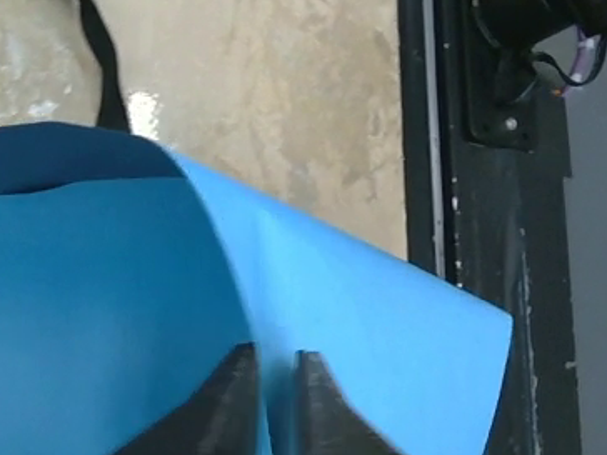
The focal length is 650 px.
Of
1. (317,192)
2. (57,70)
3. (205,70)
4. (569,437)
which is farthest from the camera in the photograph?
(569,437)

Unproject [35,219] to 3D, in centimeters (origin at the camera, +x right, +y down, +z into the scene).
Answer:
(-8.1, -0.2, 19.8)

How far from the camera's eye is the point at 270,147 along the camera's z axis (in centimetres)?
38.2

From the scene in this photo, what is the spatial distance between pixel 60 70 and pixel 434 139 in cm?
24.6

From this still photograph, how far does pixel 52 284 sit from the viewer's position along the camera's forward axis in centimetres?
20.0

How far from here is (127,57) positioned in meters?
0.34

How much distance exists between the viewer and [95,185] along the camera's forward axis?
190 mm

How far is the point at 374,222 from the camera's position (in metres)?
0.41

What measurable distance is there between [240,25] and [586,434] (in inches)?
14.78

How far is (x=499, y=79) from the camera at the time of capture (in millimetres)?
472

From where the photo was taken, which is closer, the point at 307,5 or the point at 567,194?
the point at 307,5

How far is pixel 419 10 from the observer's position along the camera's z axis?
0.47 m

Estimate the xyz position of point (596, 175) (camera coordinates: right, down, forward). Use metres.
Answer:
(0.239, -0.042, 0.526)

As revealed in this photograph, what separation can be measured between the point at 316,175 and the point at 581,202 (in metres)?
0.24

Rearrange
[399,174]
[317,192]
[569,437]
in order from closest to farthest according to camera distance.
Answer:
[317,192] → [399,174] → [569,437]

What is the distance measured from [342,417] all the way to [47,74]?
11.04 inches

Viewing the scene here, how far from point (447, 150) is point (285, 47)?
0.14 metres

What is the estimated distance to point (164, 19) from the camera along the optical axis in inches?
14.19

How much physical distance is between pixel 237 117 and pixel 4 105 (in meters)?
0.12

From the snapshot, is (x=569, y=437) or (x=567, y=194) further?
(x=567, y=194)

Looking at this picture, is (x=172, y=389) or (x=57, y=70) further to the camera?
(x=57, y=70)

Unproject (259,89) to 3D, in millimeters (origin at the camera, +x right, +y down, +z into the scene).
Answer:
(-26, -81, 384)

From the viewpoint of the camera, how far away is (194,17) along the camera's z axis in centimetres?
37.0
